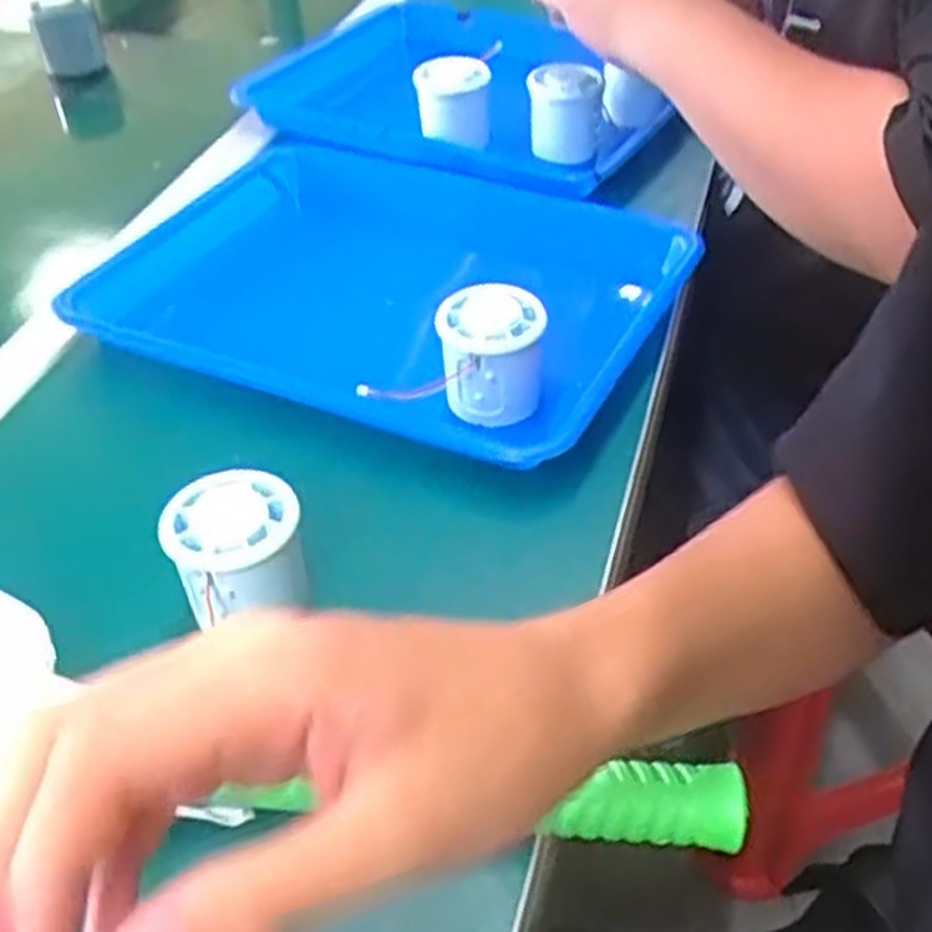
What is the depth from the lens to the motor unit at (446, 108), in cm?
80.2
